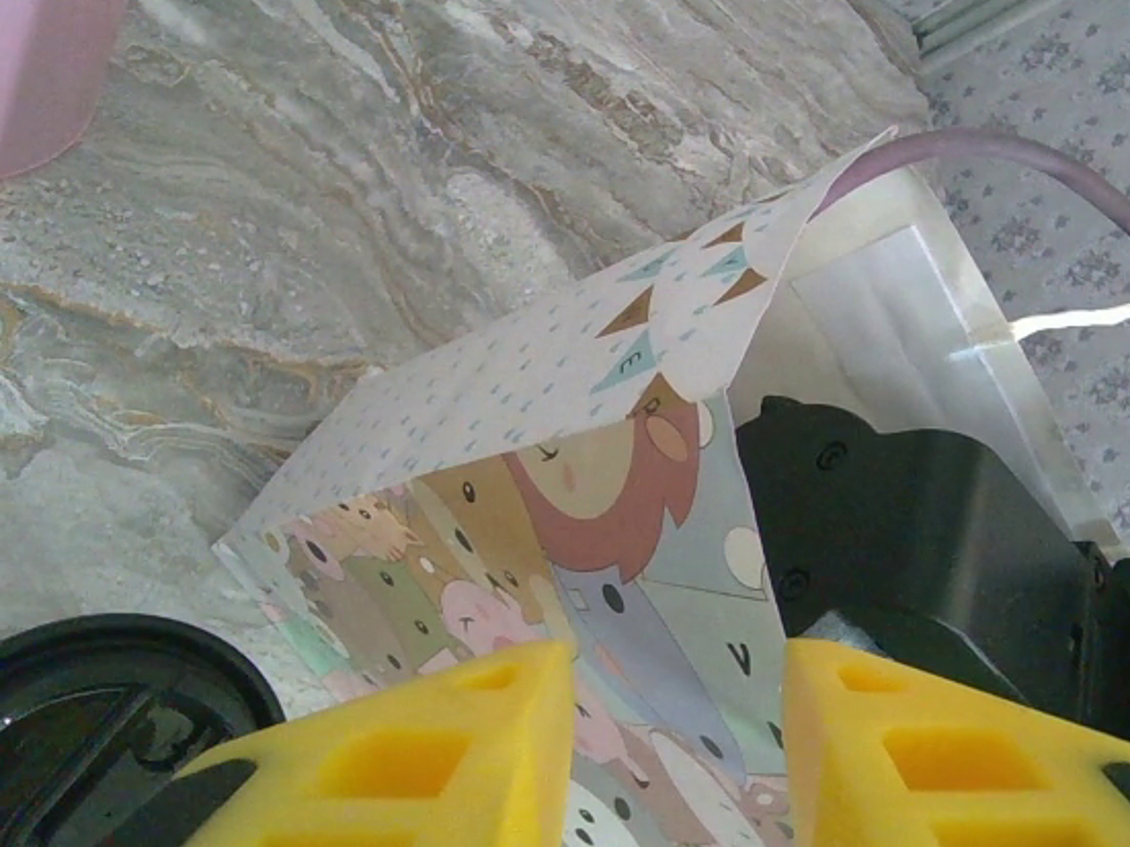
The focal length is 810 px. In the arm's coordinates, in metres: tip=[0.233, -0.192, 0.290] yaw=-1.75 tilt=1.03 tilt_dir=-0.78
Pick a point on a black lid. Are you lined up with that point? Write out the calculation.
Black lid: pixel (85, 720)
Spot straight below the gripper: (246, 670)
Error right in the image ≈ -0.035 m
Error up in the image ≈ -0.010 m
Image right, in the arm's axes = (cos(yaw), sin(yaw)) = (cos(-1.75), sin(-1.75)) = (-0.178, -0.984)
Image up, in the arm's axes = (-sin(yaw), cos(yaw)) = (0.984, -0.178)
Move = error right × image right + error up × image up = -0.035 × (-0.178, -0.984) + (-0.010) × (0.984, -0.178) = (-0.004, 0.036) m
Target = tip + move = (0.233, -0.192) + (-0.004, 0.036) = (0.229, -0.156) m
Distance to move = √((-0.004)² + 0.036²) = 0.036 m
Lined up (within 0.02 m)? 0.036 ≥ 0.02, so no
